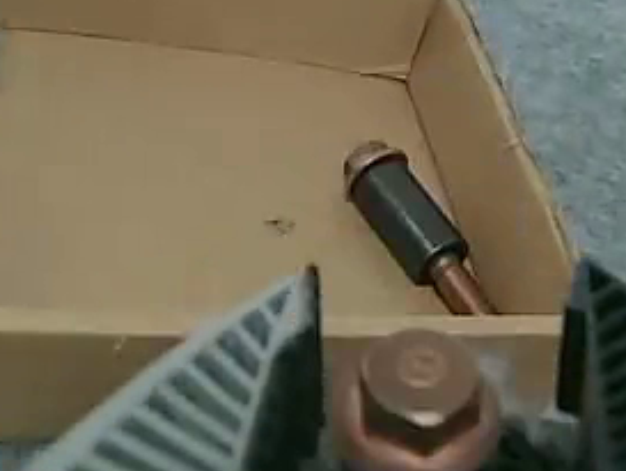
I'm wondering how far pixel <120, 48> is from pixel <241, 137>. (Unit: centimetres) 5.7cm
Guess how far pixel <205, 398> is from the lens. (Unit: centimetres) 10.7cm
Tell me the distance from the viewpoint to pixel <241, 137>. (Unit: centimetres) 36.9cm
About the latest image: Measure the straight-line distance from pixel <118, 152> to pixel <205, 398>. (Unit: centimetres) 25.2cm
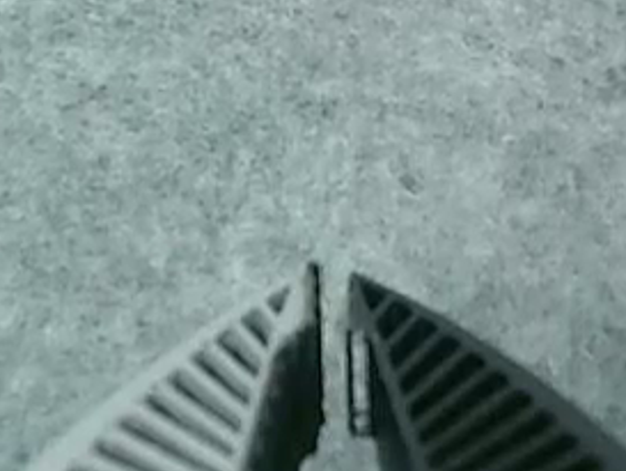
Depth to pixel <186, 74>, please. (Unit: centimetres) 26.0cm
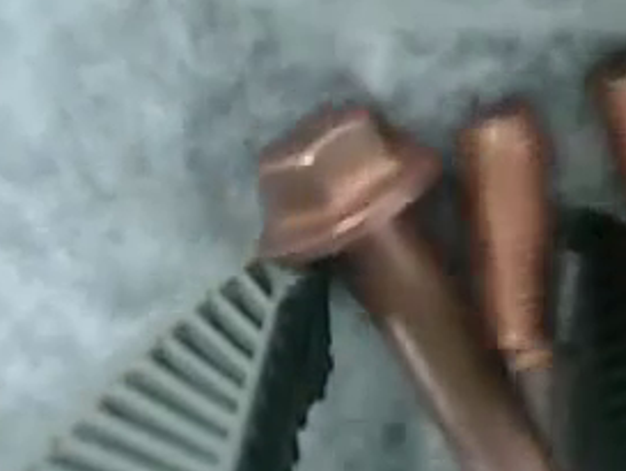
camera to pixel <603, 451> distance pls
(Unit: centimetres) 9.1cm
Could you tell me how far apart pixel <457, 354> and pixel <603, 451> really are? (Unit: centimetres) 2.8cm
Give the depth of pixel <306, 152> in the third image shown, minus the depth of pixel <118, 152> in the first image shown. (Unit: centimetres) -24.1cm
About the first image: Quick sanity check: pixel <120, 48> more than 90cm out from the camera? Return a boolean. false
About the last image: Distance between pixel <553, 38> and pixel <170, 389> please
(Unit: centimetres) 5.5cm
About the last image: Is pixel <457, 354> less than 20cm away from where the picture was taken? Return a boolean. true
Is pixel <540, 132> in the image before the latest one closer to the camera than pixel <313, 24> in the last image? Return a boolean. false
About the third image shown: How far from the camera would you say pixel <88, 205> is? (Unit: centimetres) 12.7cm
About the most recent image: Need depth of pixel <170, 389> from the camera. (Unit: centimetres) 10.4cm
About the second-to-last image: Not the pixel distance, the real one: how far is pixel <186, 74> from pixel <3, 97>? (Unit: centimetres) 4.3cm
